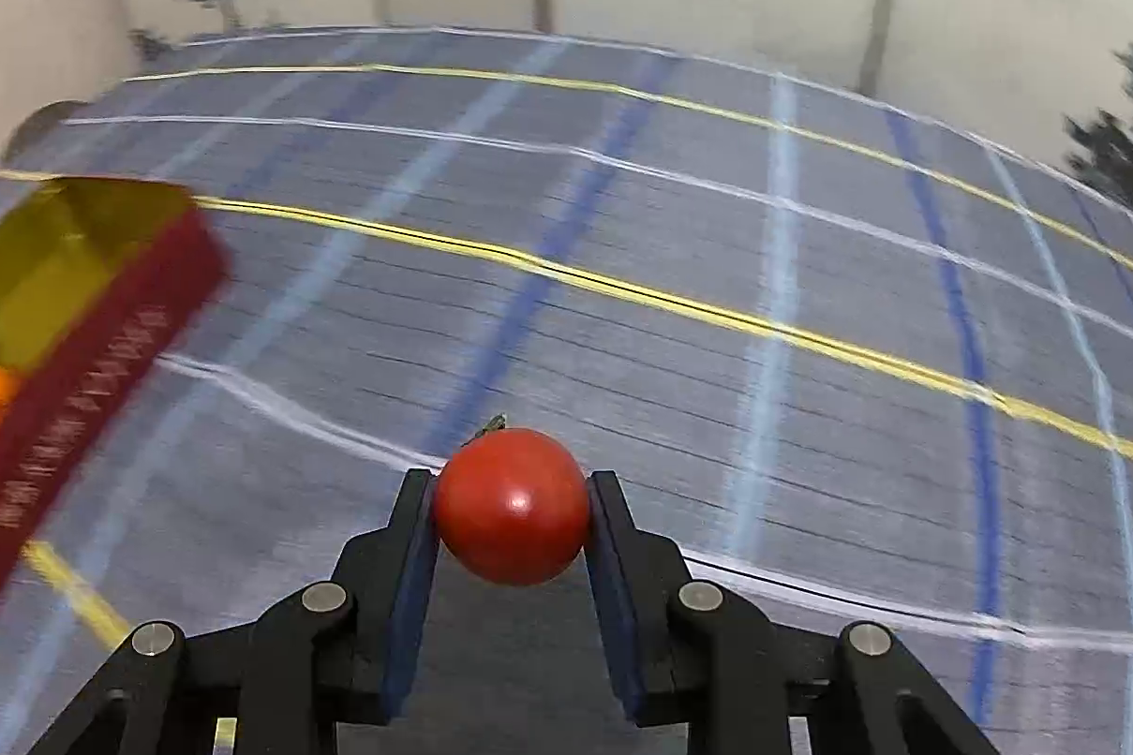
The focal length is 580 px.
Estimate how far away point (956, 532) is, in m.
0.154
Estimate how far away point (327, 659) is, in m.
0.067
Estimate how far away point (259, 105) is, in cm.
43.2
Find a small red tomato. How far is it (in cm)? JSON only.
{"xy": [510, 509], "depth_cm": 9.9}
